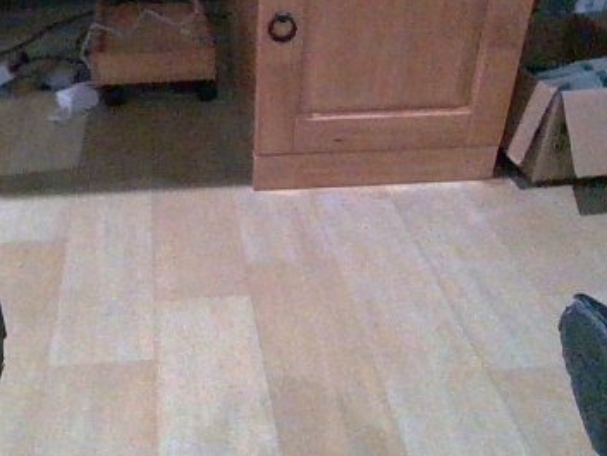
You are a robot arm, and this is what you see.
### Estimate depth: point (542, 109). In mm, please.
Roughly 1105 mm from the viewpoint.

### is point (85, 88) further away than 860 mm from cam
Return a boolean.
true

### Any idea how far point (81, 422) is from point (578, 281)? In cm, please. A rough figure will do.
67 cm

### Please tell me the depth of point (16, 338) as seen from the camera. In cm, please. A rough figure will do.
Maybe 83 cm.

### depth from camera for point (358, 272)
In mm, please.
Its depth is about 972 mm.

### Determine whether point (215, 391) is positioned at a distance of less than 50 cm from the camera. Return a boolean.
false

